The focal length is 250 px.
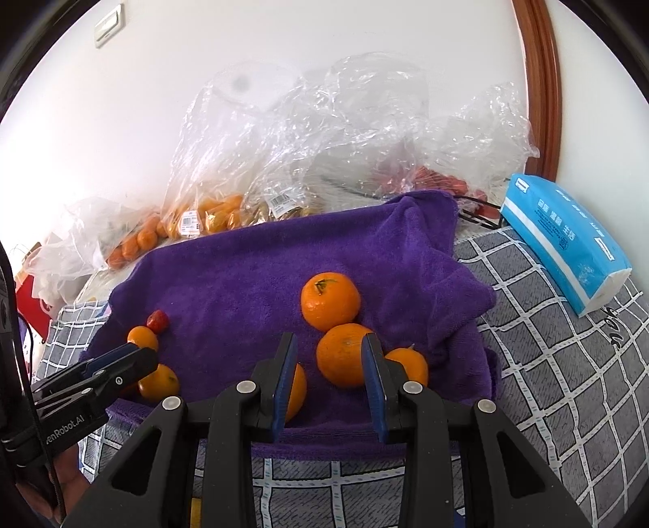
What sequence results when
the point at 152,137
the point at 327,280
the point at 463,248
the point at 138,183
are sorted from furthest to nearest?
the point at 138,183
the point at 152,137
the point at 463,248
the point at 327,280

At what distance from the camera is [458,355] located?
0.126 meters

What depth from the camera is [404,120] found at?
201 millimetres

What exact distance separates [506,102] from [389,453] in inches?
16.74

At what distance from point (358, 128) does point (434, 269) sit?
0.161m

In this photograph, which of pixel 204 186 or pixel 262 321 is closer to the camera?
pixel 262 321

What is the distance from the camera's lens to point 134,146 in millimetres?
326

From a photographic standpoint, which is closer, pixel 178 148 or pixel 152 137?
pixel 178 148

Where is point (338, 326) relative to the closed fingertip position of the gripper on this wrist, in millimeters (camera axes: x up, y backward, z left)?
(5, -24, -5)

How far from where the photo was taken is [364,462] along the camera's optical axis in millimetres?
111

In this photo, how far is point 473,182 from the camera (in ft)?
0.932

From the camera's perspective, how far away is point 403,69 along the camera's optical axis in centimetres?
15.2

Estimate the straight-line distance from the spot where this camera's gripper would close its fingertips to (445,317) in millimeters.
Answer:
73

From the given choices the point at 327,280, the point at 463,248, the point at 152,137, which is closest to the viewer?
the point at 327,280

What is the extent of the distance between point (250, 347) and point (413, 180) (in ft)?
0.821

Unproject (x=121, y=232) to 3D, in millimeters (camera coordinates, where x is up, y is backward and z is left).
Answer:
(72, -304, 345)

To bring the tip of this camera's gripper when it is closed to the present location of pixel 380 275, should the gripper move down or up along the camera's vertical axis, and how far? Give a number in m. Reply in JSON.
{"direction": "up", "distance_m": 0.037}

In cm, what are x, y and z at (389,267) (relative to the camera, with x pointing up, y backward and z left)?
(0.8, -22.2, -5.5)

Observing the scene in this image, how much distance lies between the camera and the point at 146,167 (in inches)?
14.10

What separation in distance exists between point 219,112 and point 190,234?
0.187 metres

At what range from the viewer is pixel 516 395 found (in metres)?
0.110

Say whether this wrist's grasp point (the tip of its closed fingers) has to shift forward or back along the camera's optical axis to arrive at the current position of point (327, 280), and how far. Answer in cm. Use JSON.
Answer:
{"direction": "forward", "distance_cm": 4.1}

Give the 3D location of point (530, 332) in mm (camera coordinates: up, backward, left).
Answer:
(-43, -141, -153)

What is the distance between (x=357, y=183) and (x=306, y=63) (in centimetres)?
22.5

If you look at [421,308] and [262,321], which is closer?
[421,308]

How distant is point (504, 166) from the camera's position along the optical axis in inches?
11.68

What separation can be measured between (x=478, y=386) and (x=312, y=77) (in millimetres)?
418
